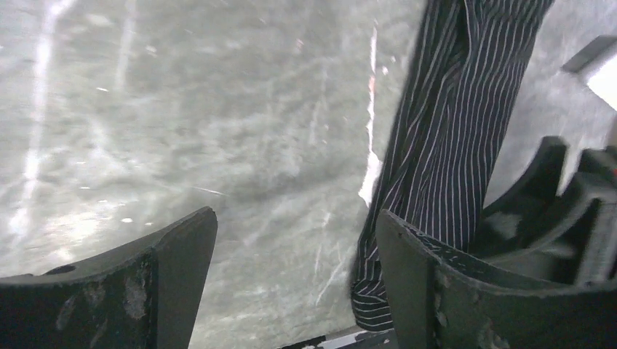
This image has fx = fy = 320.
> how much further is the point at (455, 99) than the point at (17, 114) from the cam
8.2 centimetres
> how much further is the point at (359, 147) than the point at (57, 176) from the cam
5.6 centimetres
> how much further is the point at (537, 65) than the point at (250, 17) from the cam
8.1 centimetres
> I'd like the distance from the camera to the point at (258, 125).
18.0 centimetres
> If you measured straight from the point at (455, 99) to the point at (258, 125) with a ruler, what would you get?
14.2 centimetres
